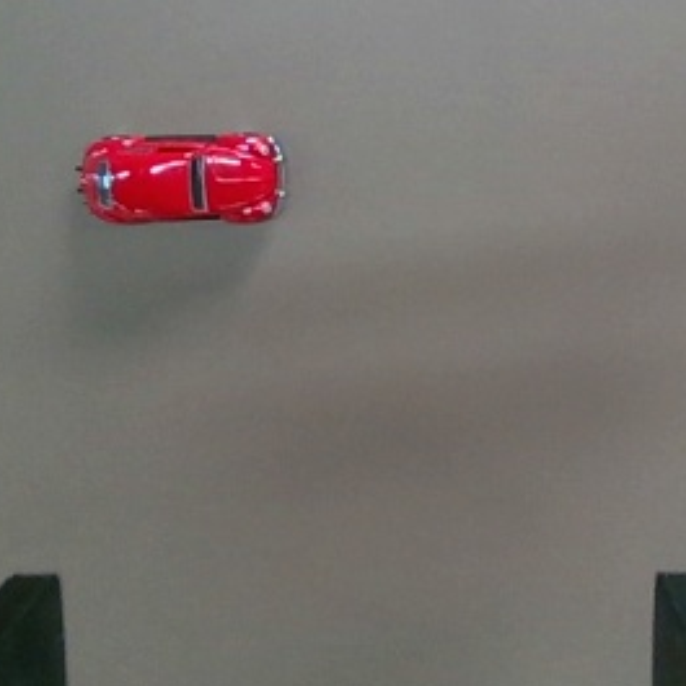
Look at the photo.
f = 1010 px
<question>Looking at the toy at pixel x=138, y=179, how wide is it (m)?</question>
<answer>0.043m</answer>
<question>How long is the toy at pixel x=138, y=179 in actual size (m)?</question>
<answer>0.103m</answer>
